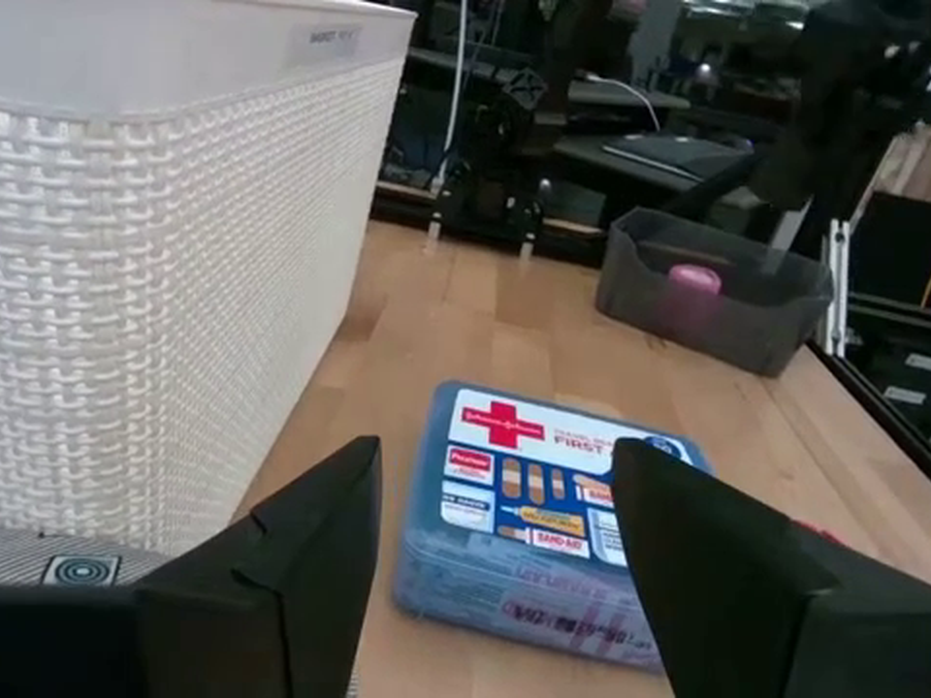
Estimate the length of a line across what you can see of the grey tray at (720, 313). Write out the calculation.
Physical span ≈ 21.1 cm
Edges: (603, 259), (816, 327)
Span in pixels = √((816 − 603)² + (327 − 259)²) = 224 px
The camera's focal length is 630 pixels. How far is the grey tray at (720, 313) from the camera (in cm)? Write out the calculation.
Depth = focal length × physical span / span in pixels = 630 × 21.1 / 224 = 59.3 cm
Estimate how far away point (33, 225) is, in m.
0.13
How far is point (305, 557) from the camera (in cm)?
6.6
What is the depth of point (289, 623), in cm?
6.2
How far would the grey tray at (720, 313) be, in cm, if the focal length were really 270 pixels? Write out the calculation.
Depth = focal length × physical span / span in pixels = 270 × 21.1 / 224 = 25.4 cm
